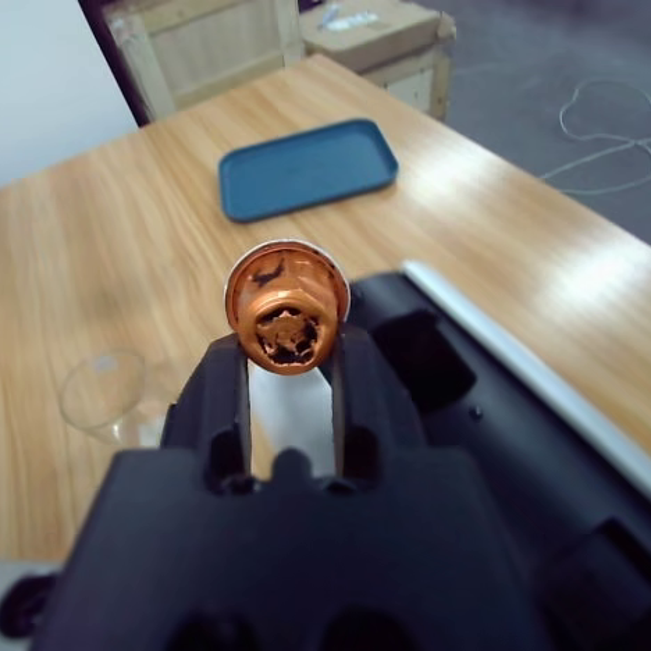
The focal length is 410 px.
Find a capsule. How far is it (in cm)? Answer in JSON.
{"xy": [287, 305], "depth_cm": 10.4}
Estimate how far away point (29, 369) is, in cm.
46.9
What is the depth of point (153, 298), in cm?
50.0
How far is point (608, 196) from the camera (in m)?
1.490
